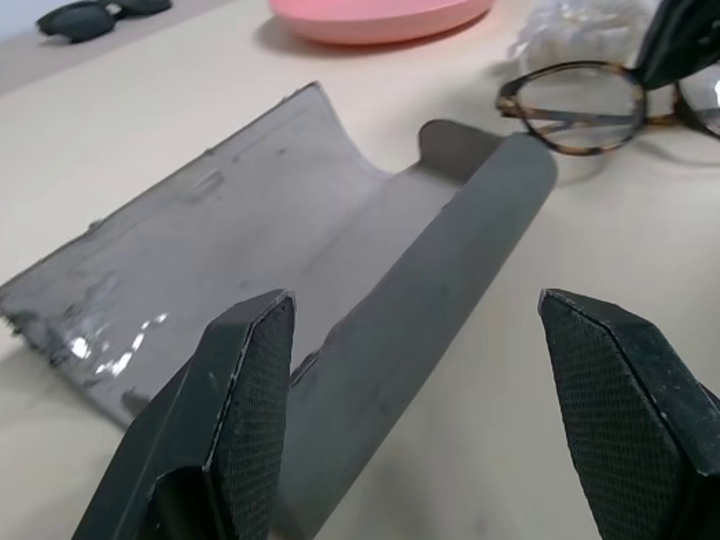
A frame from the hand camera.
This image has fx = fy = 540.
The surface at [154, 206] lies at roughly 0.19 meters from the camera.
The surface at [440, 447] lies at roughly 0.14 meters from the camera.
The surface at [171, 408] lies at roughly 0.07 meters from the camera.
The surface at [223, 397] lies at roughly 0.07 meters from the camera.
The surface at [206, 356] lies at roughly 0.08 meters from the camera.
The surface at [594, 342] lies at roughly 0.08 meters from the camera.
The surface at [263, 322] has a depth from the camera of 0.09 meters.
